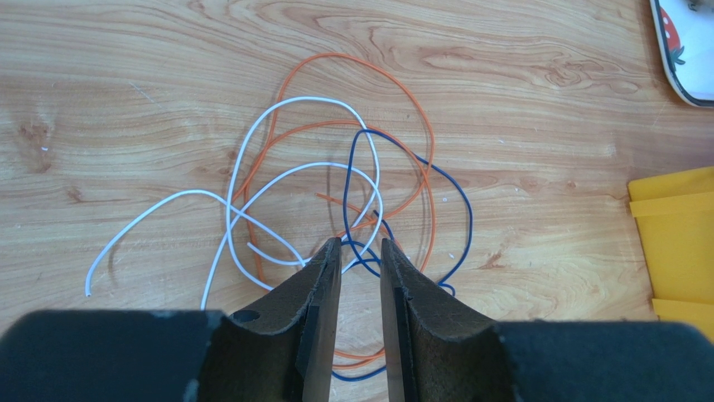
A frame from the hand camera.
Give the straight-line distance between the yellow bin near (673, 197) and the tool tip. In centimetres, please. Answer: about 30 centimetres
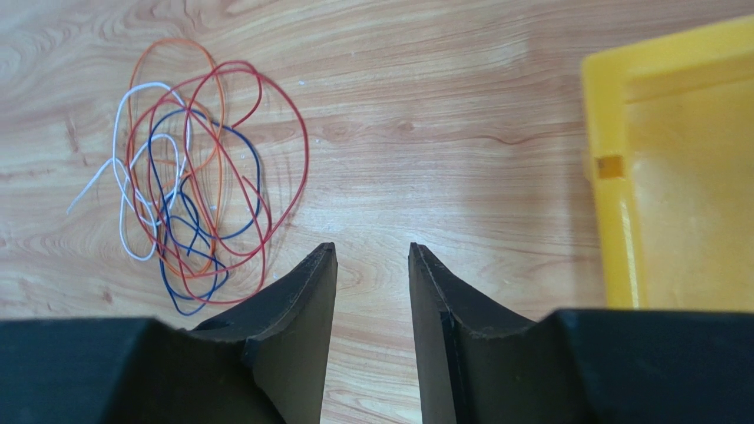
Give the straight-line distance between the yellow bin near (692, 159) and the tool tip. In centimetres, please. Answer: about 15 centimetres
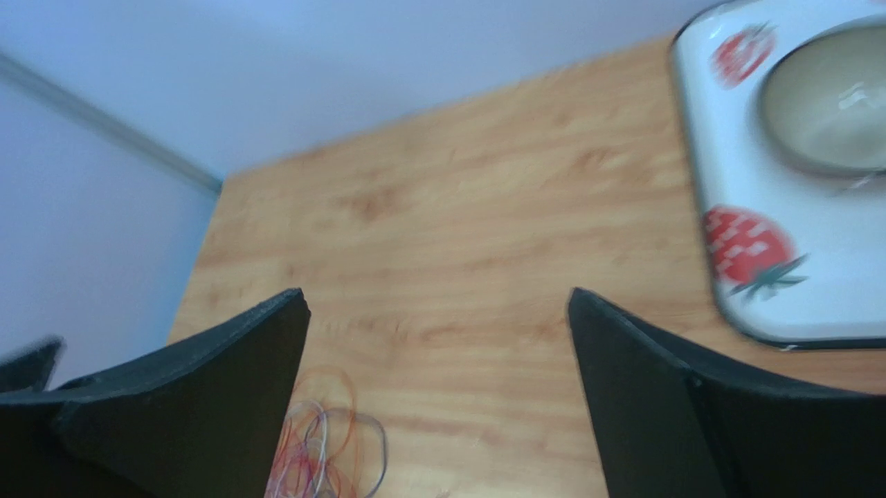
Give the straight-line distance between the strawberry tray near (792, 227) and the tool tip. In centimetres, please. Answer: about 36 centimetres
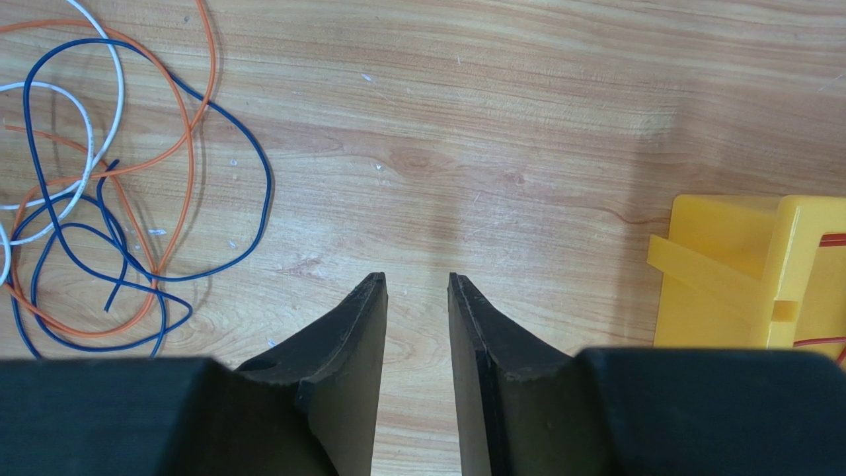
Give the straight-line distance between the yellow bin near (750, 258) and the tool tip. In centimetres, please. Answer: about 11 centimetres
